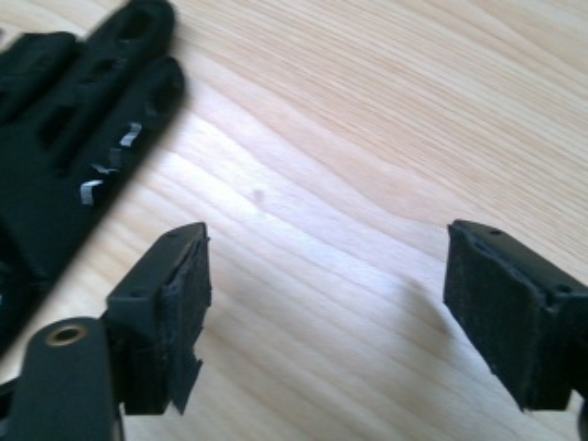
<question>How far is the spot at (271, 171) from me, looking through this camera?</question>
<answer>I'd say 5.2 inches.</answer>
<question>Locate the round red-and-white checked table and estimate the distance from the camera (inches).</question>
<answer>I can't find the round red-and-white checked table in this picture.</answer>
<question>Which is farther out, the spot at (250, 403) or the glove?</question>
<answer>The glove is more distant.</answer>
